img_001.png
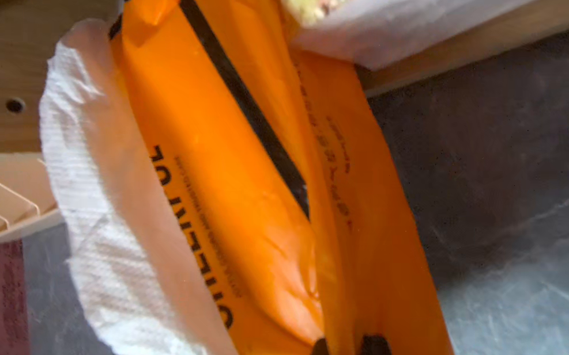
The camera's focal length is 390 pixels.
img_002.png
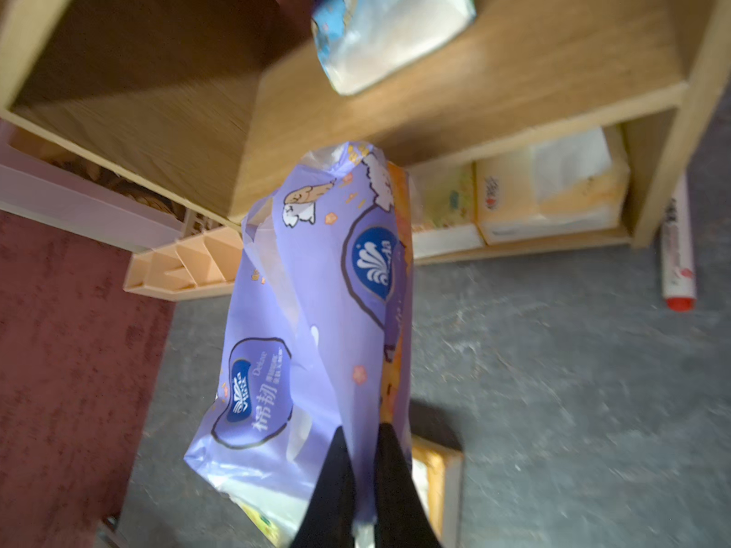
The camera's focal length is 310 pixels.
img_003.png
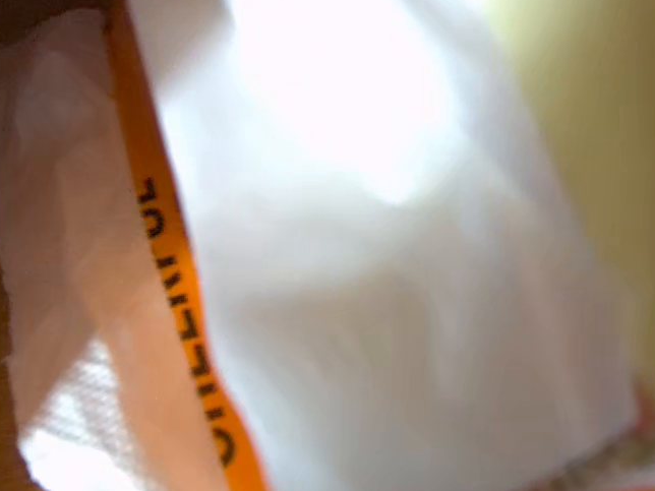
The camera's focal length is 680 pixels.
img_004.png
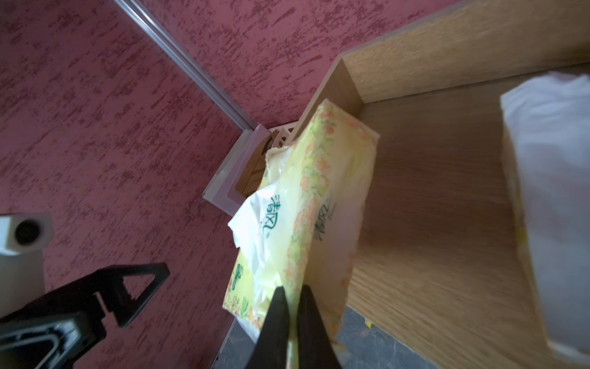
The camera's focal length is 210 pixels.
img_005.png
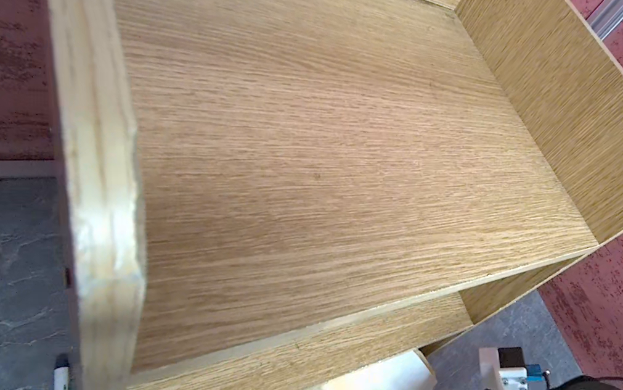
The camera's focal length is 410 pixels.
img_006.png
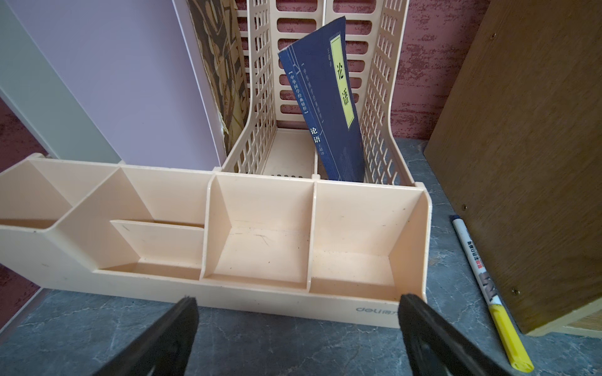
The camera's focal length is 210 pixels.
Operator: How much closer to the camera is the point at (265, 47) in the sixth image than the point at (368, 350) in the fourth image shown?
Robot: 141 mm
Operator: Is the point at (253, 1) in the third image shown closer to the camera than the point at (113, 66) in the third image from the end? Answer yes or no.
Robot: yes
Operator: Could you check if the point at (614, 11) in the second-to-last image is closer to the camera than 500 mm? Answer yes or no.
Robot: no
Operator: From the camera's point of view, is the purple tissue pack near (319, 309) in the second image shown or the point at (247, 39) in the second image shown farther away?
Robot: the point at (247, 39) in the second image shown
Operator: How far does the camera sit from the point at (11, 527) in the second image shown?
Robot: around 475 mm
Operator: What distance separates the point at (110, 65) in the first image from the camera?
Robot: around 131 mm
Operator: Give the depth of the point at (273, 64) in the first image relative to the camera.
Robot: around 106 mm
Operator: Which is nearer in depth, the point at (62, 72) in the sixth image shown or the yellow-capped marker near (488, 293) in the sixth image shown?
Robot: the point at (62, 72) in the sixth image shown
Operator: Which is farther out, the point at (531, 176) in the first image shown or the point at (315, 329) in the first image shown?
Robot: the point at (531, 176) in the first image shown
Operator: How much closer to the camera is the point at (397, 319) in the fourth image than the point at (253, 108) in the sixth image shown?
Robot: 96 mm
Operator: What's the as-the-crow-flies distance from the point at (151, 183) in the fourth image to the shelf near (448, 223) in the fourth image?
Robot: around 656 mm
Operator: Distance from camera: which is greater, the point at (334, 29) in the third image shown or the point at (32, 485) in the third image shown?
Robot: the point at (32, 485) in the third image shown
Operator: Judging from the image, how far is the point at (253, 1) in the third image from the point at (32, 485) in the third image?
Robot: around 135 mm
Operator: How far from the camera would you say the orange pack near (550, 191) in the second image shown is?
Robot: around 229 mm
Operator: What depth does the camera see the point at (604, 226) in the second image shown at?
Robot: around 244 mm
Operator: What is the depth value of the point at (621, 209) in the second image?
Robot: around 239 mm
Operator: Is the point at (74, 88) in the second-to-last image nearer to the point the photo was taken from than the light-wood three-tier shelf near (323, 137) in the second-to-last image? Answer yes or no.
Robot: yes
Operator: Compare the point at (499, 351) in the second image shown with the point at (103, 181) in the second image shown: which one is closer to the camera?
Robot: the point at (499, 351) in the second image shown
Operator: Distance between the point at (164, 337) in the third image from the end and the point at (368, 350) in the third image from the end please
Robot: around 565 mm
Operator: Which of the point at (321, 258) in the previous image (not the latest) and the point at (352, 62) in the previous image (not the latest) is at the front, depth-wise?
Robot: the point at (321, 258) in the previous image (not the latest)
